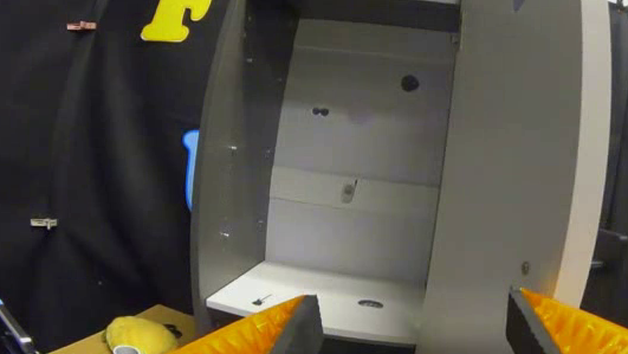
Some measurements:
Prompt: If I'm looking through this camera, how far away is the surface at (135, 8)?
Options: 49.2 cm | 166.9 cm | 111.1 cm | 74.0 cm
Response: 111.1 cm

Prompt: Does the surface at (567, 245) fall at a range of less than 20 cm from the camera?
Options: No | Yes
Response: Yes

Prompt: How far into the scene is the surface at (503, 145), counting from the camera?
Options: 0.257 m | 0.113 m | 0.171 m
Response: 0.257 m

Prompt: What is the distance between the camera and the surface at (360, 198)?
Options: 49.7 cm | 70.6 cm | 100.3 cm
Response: 100.3 cm

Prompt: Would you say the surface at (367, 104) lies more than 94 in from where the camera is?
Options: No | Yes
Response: No

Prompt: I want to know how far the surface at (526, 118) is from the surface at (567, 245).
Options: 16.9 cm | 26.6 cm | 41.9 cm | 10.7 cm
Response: 10.7 cm

